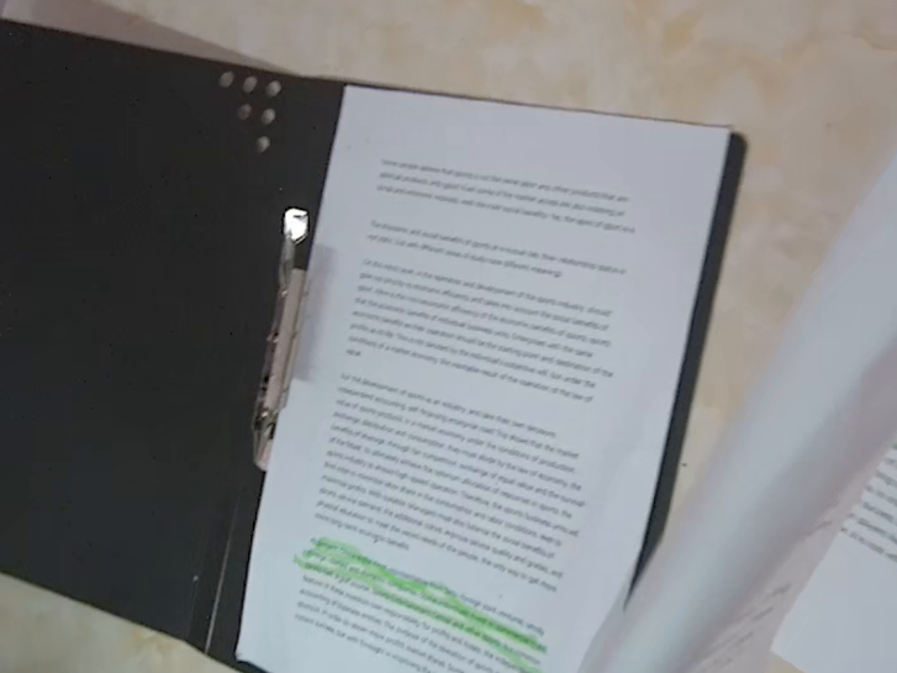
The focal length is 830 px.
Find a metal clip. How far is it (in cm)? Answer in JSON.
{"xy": [294, 217], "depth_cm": 43.6}
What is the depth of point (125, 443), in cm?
48.0
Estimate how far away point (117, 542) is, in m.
0.48
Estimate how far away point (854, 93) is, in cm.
35.1
